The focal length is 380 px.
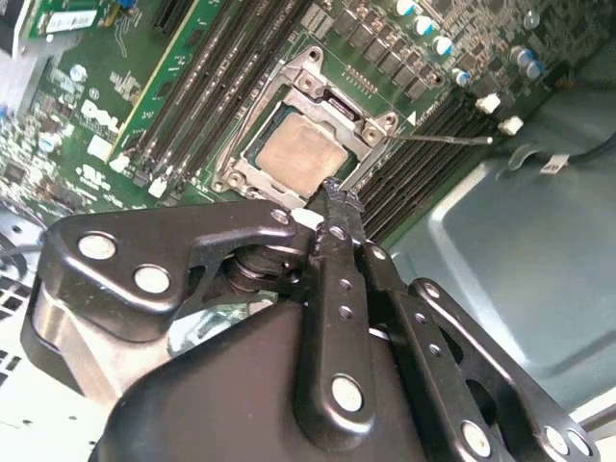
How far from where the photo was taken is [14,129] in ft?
0.70

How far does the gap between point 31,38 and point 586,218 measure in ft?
0.76

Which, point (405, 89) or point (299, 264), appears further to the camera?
point (405, 89)

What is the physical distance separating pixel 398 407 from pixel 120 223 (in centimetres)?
6.5

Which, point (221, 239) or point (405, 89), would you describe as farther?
point (405, 89)

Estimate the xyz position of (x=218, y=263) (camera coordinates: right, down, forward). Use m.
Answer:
(-0.022, 0.009, 0.097)

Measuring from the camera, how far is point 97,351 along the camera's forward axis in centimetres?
6.2

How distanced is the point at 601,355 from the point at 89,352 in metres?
0.16

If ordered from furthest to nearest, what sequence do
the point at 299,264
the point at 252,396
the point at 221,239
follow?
the point at 299,264 > the point at 221,239 > the point at 252,396

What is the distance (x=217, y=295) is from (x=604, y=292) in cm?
14.4

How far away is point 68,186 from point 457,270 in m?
0.23

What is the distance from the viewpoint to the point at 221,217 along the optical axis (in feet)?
0.32

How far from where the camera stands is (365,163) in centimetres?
22.9

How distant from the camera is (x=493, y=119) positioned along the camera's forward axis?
0.21 meters

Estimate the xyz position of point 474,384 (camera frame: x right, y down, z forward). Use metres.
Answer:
(0.044, 0.040, 0.098)

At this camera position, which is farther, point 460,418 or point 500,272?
point 500,272

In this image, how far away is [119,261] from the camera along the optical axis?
0.07m

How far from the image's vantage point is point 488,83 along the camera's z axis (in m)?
0.19

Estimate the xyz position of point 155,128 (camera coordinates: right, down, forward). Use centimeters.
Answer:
(-8.4, -5.6, 21.1)

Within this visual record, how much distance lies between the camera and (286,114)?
210mm

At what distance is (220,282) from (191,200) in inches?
5.79

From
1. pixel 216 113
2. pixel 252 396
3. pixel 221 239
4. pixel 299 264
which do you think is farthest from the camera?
pixel 216 113

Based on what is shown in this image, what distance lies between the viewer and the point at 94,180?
0.23 m
